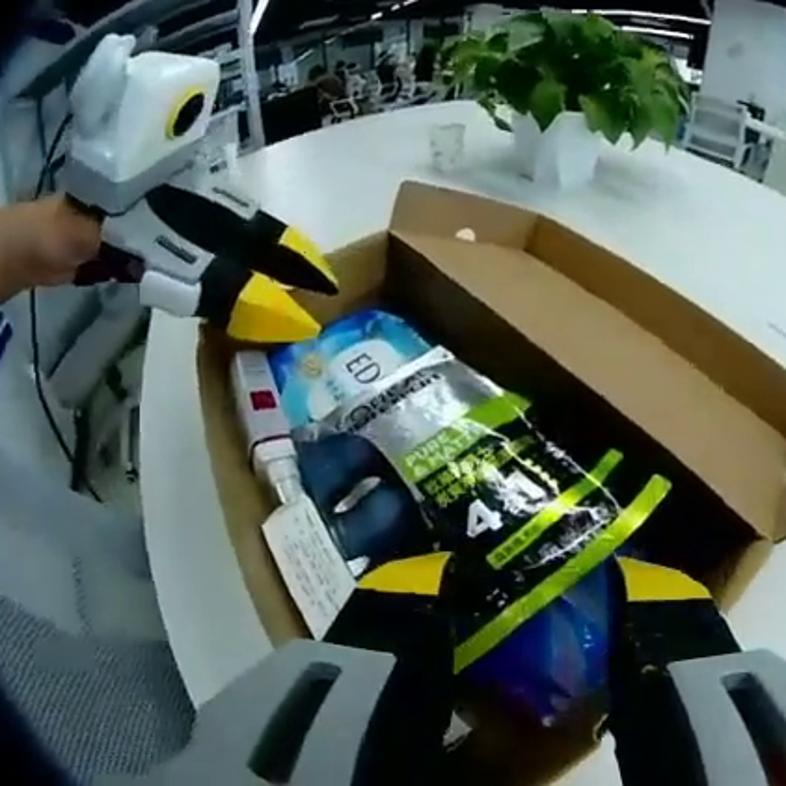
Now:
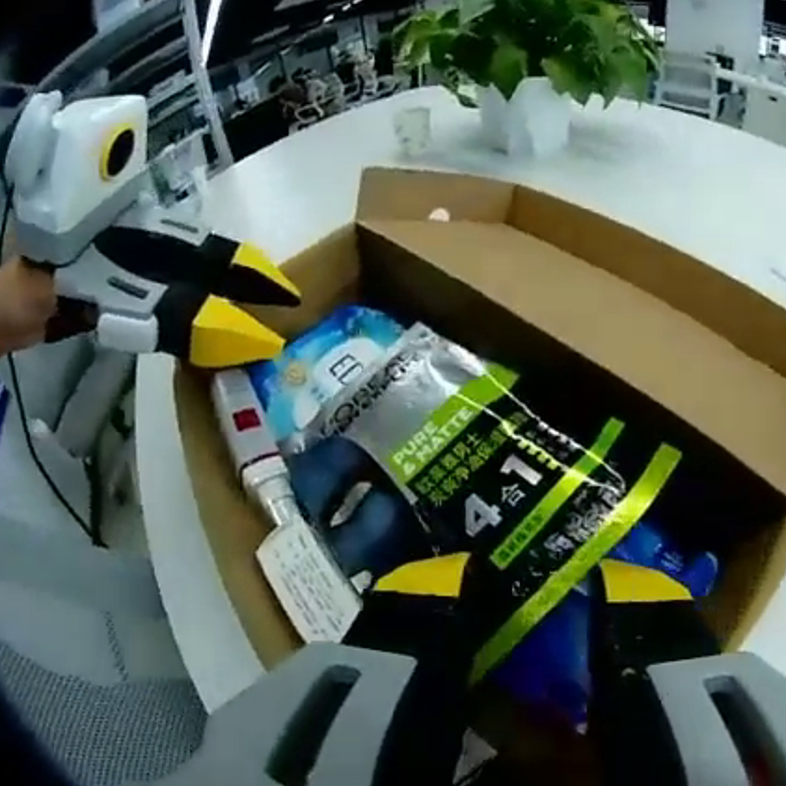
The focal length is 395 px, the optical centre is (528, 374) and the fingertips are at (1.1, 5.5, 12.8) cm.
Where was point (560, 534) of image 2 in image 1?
[554, 544]
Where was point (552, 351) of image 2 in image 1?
[558, 377]
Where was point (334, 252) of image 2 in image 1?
[365, 255]
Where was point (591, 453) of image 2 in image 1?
[590, 477]
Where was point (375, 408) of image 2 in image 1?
[392, 414]
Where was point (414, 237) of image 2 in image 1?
[441, 253]
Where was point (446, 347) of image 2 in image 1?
[465, 370]
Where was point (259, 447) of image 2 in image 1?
[272, 428]
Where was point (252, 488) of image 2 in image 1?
[261, 465]
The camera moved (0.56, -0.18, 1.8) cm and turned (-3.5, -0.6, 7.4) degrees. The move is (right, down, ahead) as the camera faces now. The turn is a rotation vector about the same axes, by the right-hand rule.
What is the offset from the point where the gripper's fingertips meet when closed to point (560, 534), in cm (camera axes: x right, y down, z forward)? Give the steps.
Match in image 1: (554, 544)
Lens distortion: too large to triangulate
Estimated depth ~ 12.1 cm
Right of the camera ~ 1.0 cm
Down from the camera ~ 5.2 cm
Offset = (right, down, depth) - fingertips = (1.0, 5.2, 12.1) - (1.1, 5.5, 12.8) = (-0.1, -0.3, -0.7) cm
Between the fingers? yes
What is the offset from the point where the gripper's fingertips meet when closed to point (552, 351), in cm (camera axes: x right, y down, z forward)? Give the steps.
Match in image 1: (558, 377)
Lens distortion: small
Without the rotation = (558, 377) rotated by (3.5, 0.6, -7.4) degrees = (561, 349)
Disparity in x = 561 - 552 = 9 px, too small to triangulate
Estimated depth ~ 15.5 cm
Right of the camera = (x - centre x) * depth / focal length = (552 - 528) * 15.5 / 395 = 0.9 cm
Down from the camera = (y - centre y) * depth / focal length = (351 - 374) * 15.5 / 395 = -0.9 cm
Offset = (right, down, depth) - fingertips = (0.9, -0.9, 15.5) - (1.1, 5.5, 12.8) = (-0.2, -6.4, 2.7) cm
Between the fingers? no
